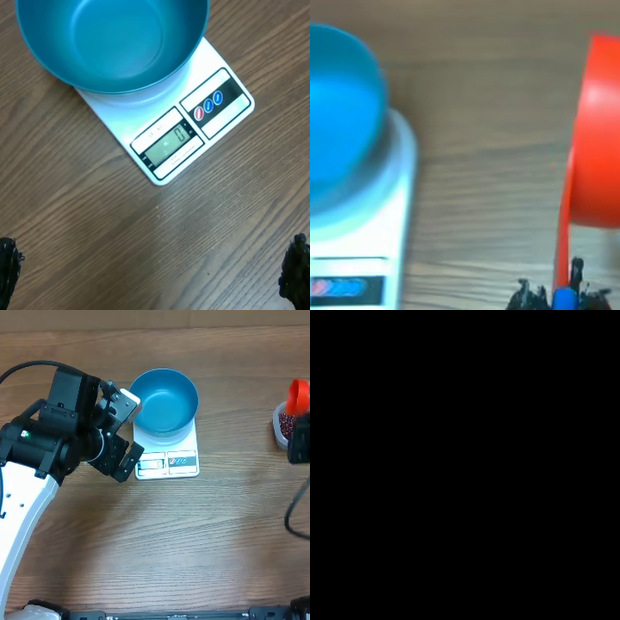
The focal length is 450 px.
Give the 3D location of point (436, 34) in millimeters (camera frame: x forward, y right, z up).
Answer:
(520, -29, 134)

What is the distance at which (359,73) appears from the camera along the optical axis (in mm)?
424

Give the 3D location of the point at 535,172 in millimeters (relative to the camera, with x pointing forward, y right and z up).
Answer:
(427, 67, -17)

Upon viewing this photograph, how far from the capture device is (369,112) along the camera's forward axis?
43.7 cm

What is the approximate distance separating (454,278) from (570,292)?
1.086 feet

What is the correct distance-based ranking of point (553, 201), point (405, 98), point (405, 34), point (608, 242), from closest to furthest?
1. point (608, 242)
2. point (553, 201)
3. point (405, 98)
4. point (405, 34)

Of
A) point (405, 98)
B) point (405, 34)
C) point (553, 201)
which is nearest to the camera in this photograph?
point (553, 201)

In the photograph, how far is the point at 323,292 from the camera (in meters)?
0.405

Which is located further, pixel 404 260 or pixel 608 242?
pixel 404 260

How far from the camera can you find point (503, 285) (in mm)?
391

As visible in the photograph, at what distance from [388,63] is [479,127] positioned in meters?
0.130

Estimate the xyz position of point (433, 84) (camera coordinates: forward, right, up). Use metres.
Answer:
(0.493, -0.030, 0.074)

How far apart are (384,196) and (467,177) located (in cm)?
7.5

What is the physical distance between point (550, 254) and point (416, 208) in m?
0.131

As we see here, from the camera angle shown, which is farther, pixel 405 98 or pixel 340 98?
pixel 405 98

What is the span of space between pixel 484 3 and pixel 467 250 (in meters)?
0.284

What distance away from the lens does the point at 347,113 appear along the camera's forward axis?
1.456 feet

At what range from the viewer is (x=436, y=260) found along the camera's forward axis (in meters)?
0.414

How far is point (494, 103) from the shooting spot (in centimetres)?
46.7

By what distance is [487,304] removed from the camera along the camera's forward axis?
388mm

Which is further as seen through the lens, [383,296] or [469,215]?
[469,215]

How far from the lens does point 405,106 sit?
0.487m

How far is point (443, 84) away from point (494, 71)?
0.181 feet
